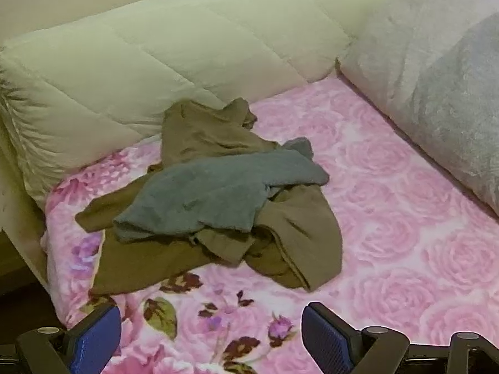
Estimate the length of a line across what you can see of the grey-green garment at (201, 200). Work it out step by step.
True size ≈ 40.6 cm
Edge pixels: (116, 218), (327, 174)
Apparent size = √((327 - 116)² + (218 - 174)²) = 216 px
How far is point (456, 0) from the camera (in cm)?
79.8
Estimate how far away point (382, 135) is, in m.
0.83
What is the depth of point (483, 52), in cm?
69.7
